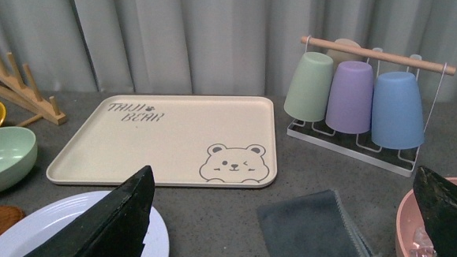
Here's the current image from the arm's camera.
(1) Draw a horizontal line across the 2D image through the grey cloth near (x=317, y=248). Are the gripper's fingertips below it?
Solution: no
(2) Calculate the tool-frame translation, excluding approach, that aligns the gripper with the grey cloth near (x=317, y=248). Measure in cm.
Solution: 7.3 centimeters right, then 28.5 centimeters down
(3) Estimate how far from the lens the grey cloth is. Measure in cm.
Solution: approximately 39.2 centimeters
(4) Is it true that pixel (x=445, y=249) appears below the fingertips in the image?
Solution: yes
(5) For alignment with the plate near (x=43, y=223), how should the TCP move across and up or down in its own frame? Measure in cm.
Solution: 28.1 centimeters left, then 27.0 centimeters down
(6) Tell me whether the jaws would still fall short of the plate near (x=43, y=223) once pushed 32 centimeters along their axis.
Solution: no
